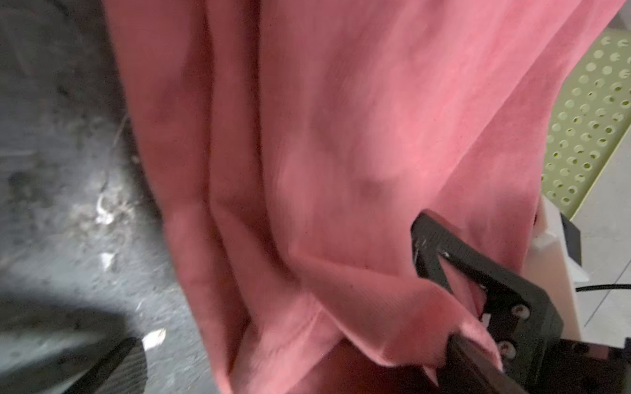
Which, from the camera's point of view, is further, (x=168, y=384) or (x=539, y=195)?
(x=539, y=195)

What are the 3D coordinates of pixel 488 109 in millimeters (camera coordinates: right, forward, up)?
(72, 137, 35)

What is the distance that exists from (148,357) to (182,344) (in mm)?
12

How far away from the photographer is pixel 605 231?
1.846ft

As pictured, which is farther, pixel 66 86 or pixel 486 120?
pixel 486 120

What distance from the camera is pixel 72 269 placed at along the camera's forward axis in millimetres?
74

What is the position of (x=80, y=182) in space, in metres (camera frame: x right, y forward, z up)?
(-0.053, 0.067, 0.003)

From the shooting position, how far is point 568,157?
0.41m

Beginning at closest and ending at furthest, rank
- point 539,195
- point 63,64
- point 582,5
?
1. point 63,64
2. point 582,5
3. point 539,195

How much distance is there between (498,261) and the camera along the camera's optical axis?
0.17 metres

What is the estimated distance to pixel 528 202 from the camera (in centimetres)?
17.0

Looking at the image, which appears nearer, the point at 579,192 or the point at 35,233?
the point at 35,233

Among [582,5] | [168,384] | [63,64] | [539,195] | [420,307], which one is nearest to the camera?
[63,64]

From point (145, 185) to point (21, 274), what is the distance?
0.103ft

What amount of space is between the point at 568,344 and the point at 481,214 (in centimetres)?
6.0

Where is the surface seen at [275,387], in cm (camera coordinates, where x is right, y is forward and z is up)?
(-1.1, 8.8, -4.8)

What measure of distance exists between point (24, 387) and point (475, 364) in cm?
11.3

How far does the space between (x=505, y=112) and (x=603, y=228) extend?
1.833 feet

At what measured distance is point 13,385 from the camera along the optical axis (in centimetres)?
7.6

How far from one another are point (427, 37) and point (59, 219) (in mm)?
95

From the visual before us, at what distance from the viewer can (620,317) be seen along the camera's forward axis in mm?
558

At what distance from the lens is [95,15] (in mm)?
56

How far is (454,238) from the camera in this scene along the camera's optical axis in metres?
0.15
